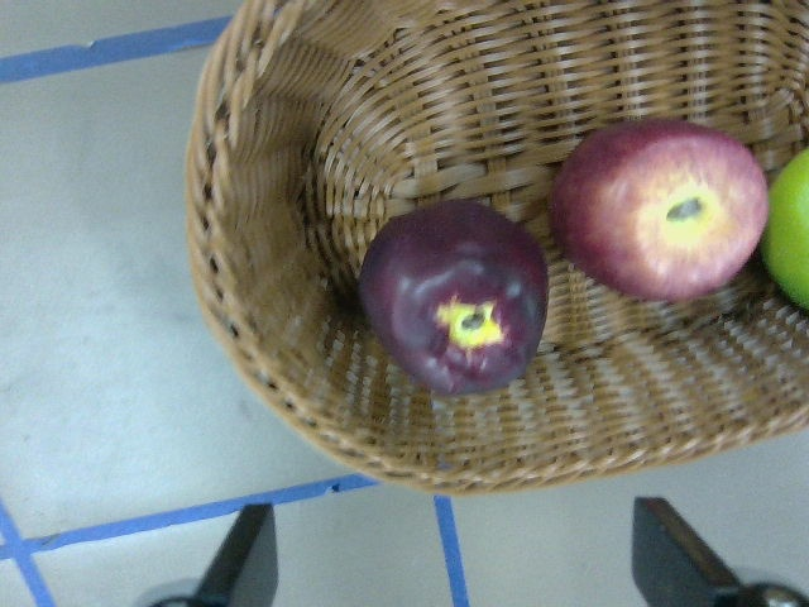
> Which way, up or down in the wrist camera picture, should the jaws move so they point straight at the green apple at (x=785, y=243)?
Up
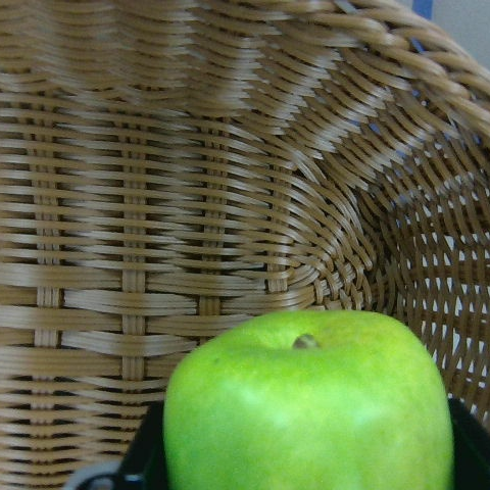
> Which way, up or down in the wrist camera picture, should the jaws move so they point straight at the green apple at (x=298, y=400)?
Up
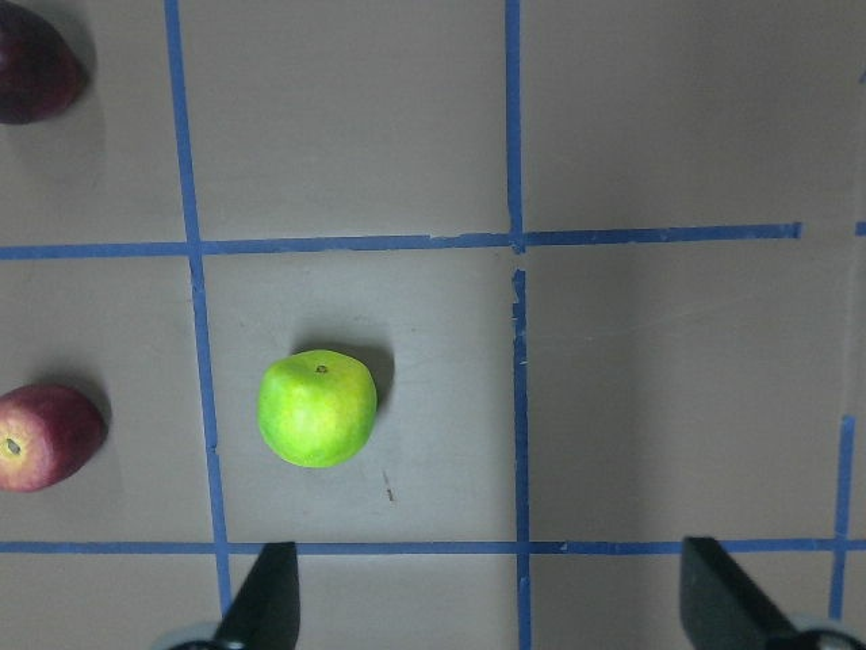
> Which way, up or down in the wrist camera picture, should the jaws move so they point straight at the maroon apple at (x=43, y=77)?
Up
